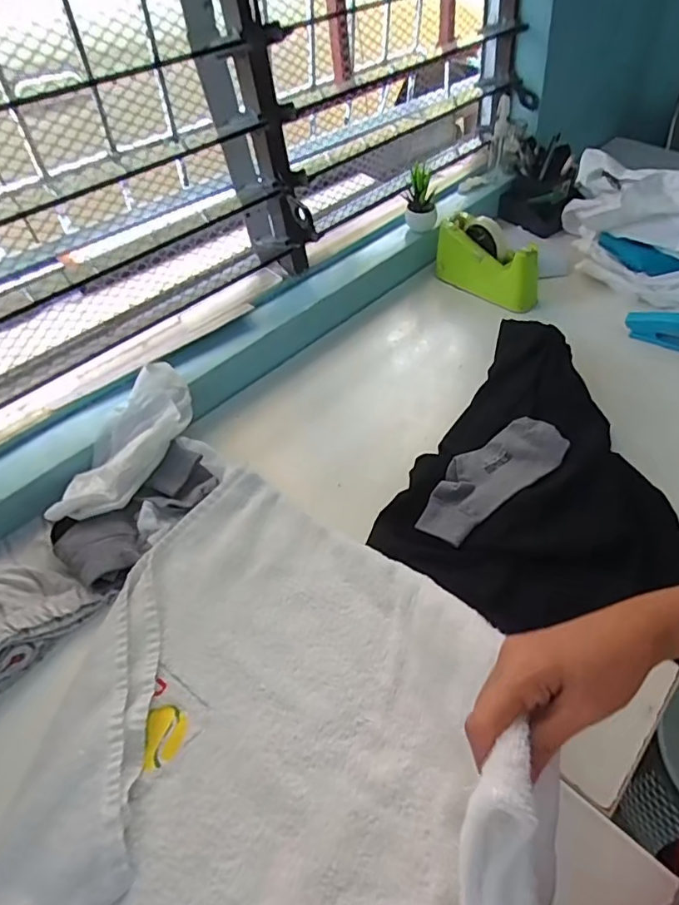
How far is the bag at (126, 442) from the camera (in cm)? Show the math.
Endpoints: (162, 361), (54, 523)
True size ≈ 24.5 cm
Size in the image = √((162 − 54)² + (523 − 361)²) = 195 px
Focal length ≈ 540 px
Distance = focal length × true size / size in the image = 540 × 24.5 / 195 = 67.8 cm
